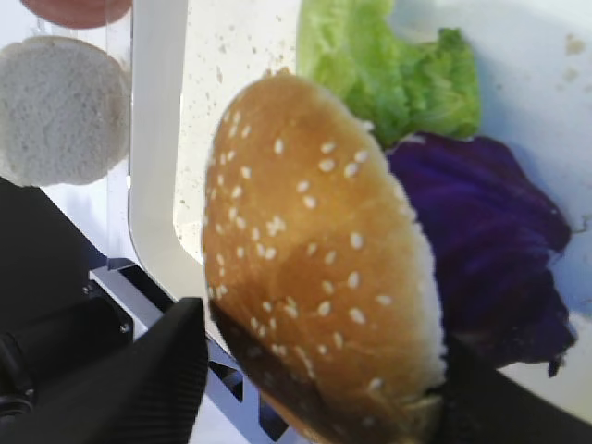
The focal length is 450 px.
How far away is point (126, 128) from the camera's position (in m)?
0.272

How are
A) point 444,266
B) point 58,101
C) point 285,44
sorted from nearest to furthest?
point 444,266 < point 285,44 < point 58,101

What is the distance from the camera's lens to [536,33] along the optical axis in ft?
0.405

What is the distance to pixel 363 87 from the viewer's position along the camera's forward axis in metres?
0.127

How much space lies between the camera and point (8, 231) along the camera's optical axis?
694 mm

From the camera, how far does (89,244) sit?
477mm

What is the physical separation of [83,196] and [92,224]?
0.024 m

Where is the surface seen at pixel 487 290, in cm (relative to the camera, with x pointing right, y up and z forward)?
(5.2, -2.3, 12.5)

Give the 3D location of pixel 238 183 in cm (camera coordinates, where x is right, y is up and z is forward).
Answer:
(-1.2, 0.5, 8.9)

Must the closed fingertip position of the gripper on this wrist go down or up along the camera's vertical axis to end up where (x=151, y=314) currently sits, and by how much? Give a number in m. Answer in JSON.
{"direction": "down", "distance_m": 0.066}

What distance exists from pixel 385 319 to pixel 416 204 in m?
0.054

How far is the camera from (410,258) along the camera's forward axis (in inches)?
2.74

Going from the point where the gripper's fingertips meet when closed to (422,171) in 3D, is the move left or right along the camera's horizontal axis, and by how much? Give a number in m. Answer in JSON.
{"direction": "right", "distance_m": 0.032}

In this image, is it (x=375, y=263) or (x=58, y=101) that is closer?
(x=375, y=263)

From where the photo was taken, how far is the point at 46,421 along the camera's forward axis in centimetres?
6.7

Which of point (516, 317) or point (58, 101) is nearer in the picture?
point (516, 317)

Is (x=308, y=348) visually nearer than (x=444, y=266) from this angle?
Yes

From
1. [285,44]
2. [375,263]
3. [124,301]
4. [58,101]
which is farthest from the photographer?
[124,301]

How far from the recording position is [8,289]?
0.726 metres

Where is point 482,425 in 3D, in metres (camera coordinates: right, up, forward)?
(0.026, -0.031, 0.065)

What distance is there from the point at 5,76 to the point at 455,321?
228 millimetres

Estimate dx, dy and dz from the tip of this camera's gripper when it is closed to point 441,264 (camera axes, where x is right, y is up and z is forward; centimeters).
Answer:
(3.8, 1.8, 0.1)

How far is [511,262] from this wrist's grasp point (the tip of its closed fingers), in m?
0.061

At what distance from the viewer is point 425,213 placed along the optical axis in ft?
0.387

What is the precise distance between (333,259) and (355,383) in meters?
0.022

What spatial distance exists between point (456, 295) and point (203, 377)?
0.243ft

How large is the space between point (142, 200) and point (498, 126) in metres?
0.197
